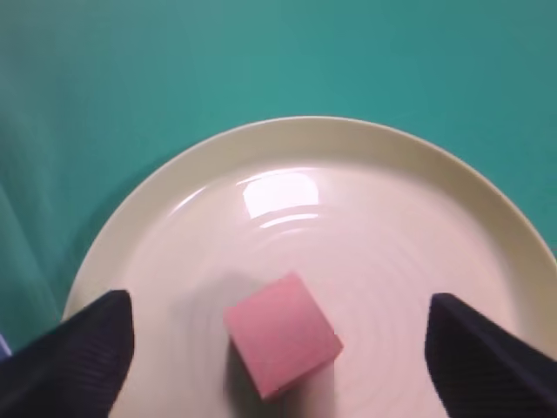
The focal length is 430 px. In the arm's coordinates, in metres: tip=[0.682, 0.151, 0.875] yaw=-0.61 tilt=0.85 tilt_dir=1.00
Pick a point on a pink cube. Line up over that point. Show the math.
Pink cube: at (281, 333)
Where the gripper would land: (278, 300)
Offset right in the image ≈ 0.002 m
Offset up in the image ≈ -0.011 m
Image right, in the arm's axes = (cos(yaw), sin(yaw)) = (cos(-0.61), sin(-0.61)) = (0.820, -0.573)
Image up, in the arm's axes = (-sin(yaw), cos(yaw)) = (0.573, 0.820)
Move = offset right × image right + offset up × image up = 0.002 × (0.820, -0.573) + (-0.011) × (0.573, 0.820) = (-0.005, -0.010) m
New position = tip + move = (0.682, 0.151) + (-0.005, -0.010) = (0.677, 0.141) m
Length of the move = √((-0.005)² + (-0.010)²) = 0.011 m
Lined up to begin with (within 0.02 m)? 0.011 < 0.02, so yes
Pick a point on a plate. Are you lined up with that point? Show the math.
Plate: at (392, 174)
Where the gripper would land: (278, 300)
Offset right in the image ≈ 0.055 m
Offset up in the image ≈ 0.066 m
Image right, in the arm's axes = (cos(yaw), sin(yaw)) = (cos(-0.61), sin(-0.61)) = (0.820, -0.573)
Image up, in the arm's axes = (-sin(yaw), cos(yaw)) = (0.573, 0.820)
Move = offset right × image right + offset up × image up = 0.055 × (0.820, -0.573) + 0.066 × (0.573, 0.820) = (0.083, 0.023) m
New position = tip + move = (0.682, 0.151) + (0.083, 0.023) = (0.765, 0.174) m
Length of the move = √(0.083² + 0.023²) = 0.086 m
Lined up (within 0.02 m)? 0.086 ≥ 0.02, so no
